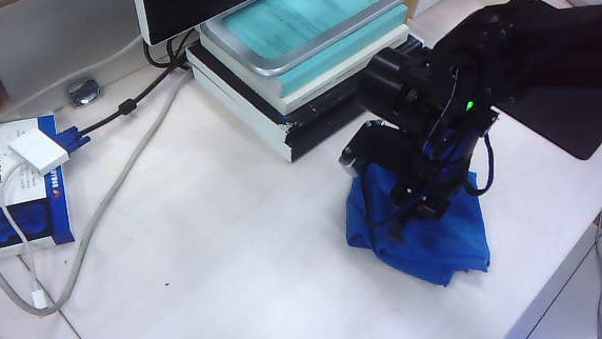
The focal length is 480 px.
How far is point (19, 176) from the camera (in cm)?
57.2
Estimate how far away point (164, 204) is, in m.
0.59
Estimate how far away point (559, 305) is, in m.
1.41
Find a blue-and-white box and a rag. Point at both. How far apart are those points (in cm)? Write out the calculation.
Blue-and-white box: at (18, 201), depth ≈ 55.3 cm
Rag: at (433, 237), depth ≈ 55.1 cm
Difference in the image plane ≈ 47.9 cm
Depth difference = 55.3 − 55.1 = 0.2 cm
Total distance = √(difference in the image plane² + depth difference²) = √(47.9² + 0.2²) = 47.9 cm
